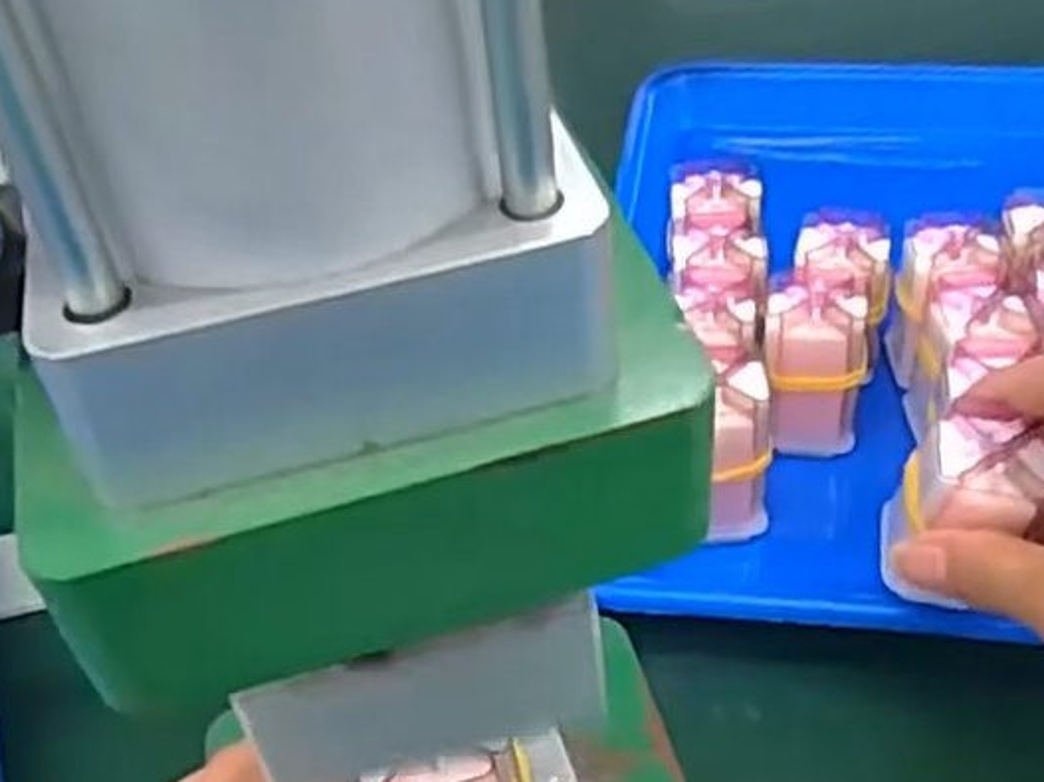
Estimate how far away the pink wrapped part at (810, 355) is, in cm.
46.9
